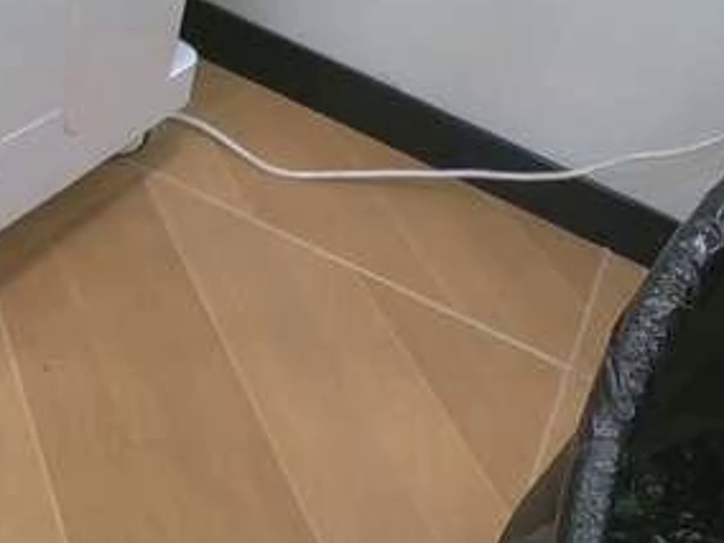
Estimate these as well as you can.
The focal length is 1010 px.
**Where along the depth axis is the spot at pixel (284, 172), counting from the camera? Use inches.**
37.9

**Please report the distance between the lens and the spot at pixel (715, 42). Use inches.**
35.5

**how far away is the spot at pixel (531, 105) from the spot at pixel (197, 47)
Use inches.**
13.9

